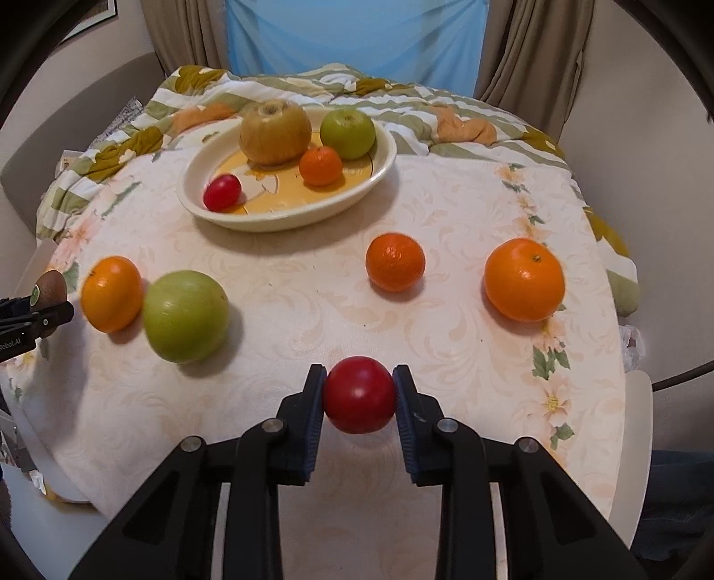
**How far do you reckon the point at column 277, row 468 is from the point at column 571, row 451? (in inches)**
Roughly 7.2 inches.

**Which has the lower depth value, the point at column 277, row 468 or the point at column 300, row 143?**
It's the point at column 277, row 468.

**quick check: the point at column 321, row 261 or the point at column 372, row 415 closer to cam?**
The point at column 372, row 415 is closer.

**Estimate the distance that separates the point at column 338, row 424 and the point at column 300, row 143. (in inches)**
Looks like 9.3 inches.

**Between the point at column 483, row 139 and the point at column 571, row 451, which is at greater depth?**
The point at column 483, row 139 sits farther back.

